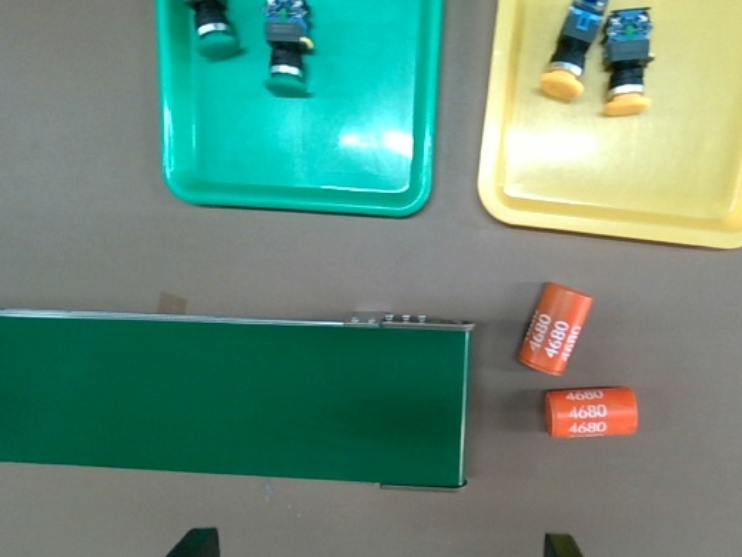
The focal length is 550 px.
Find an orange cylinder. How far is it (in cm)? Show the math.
Location: (557, 322)
Opposite edges: (538, 370), (570, 289)
Apparent span = sqrt((570 - 538)^2 + (370 - 289)^2) = 87 px
True span ≈ 8.2 cm
Depth = focal length * true span / apparent span = 550 * 8.2 / 87 = 51.8 cm
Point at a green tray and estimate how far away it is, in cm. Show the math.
Location: (344, 149)
Opposite edges: (161, 108), (434, 108)
Apparent span = 434 - 161 = 273 px
True span ≈ 25.2 cm
Depth = focal length * true span / apparent span = 550 * 25.2 / 273 = 50.8 cm
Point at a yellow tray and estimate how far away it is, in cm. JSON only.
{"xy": [687, 172], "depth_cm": 50.9}
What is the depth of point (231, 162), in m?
0.533
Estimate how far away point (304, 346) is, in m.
0.496
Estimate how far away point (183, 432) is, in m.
0.520
